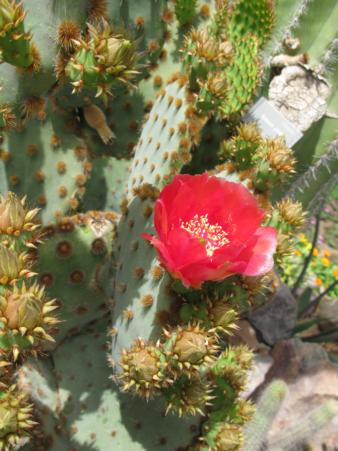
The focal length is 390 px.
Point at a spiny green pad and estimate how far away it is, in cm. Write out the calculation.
Location: (134, 279)
Edge pixels: (119, 359), (136, 196)
Size in pixels = sqrt((136 - 119)**2 + (359 - 196)**2) = 164 px
Physical size ~ 12.2 cm
Distance from the camera = focal length * physical size / size in pixels = 390 * 12.2 / 164 = 29.0 cm
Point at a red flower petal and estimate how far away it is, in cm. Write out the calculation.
Location: (221, 212)
Edge pixels: (156, 208), (272, 254)
Size in pixels = sqrt((272 - 156)**2 + (254 - 208)**2) = 125 px
Physical size ~ 7.2 cm
Distance from the camera = focal length * physical size / size in pixels = 390 * 7.2 / 125 = 22.5 cm
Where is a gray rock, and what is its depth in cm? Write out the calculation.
Location: (276, 317)
Edge pixels: (262, 340), (290, 292)
Size in pixels = sqrt((290 - 262)**2 + (340 - 292)**2) = 56 px
Physical size ~ 8.2 cm
Distance from the camera = focal length * physical size / size in pixels = 390 * 8.2 / 56 = 57.1 cm
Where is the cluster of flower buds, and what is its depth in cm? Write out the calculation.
Location: (167, 359)
Edge pixels: (120, 378), (215, 339)
Size in pixels = sqrt((215 - 120)**2 + (378 - 339)**2) = 103 px
Physical size ~ 5.7 cm
Distance from the camera = focal length * physical size / size in pixels = 390 * 5.7 / 103 = 21.6 cm
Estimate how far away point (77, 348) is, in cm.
38.9
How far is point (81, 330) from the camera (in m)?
0.402
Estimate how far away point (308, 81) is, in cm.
40.4
